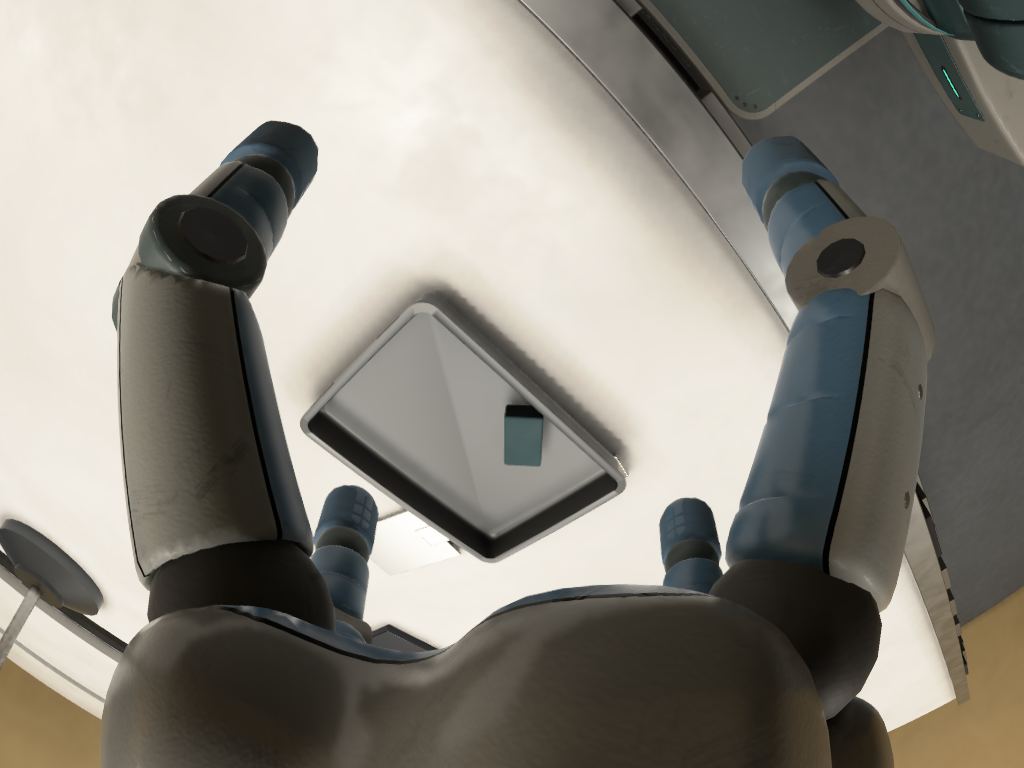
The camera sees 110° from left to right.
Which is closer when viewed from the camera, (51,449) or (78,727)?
(51,449)

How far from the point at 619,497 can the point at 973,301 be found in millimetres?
1618

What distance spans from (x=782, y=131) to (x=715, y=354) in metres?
1.008

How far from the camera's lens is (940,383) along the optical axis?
56.04 inches

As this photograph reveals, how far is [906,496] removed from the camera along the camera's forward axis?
0.163ft

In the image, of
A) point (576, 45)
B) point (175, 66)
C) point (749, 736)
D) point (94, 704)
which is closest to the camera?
point (749, 736)

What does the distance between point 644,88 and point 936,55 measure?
0.297 metres

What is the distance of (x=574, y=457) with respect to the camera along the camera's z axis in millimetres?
444

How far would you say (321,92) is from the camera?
291 mm

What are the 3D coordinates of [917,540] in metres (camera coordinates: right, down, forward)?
(0.475, 0.183, 0.477)

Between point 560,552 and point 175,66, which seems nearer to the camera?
point 175,66

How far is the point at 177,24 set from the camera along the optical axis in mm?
255

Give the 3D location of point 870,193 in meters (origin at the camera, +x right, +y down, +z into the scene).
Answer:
(0.938, -0.498, 1.109)

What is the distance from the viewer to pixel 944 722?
2.186m

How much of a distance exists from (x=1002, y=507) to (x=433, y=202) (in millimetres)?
2986

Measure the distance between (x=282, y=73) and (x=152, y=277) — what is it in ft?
1.004

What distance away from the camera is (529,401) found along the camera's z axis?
382mm

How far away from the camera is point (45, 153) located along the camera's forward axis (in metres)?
0.300

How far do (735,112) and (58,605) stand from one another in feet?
5.193

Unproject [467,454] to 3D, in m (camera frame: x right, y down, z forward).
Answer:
(-0.038, 0.060, 0.450)

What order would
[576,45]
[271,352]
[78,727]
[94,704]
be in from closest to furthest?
[576,45], [271,352], [94,704], [78,727]

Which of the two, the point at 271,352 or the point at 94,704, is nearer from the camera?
the point at 271,352

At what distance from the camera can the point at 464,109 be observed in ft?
0.976
